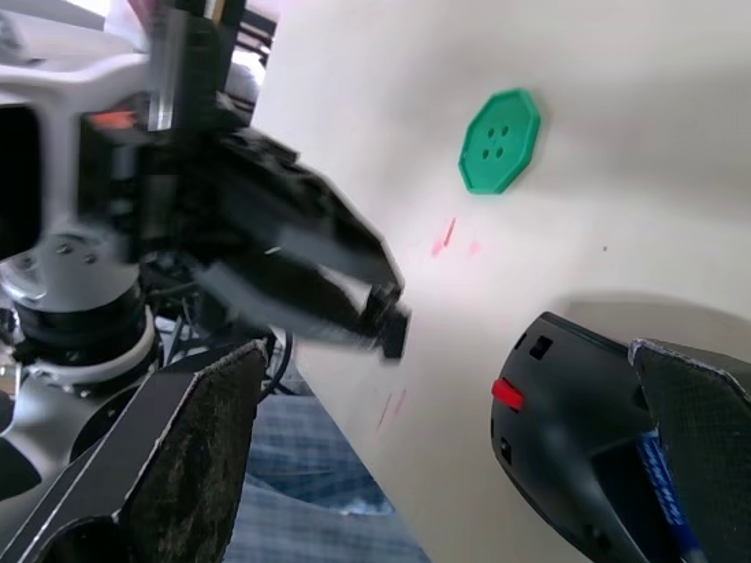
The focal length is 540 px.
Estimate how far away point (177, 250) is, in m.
0.163
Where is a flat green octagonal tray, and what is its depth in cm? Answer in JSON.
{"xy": [501, 142], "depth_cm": 23.0}
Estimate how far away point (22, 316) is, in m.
0.271
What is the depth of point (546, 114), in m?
0.216
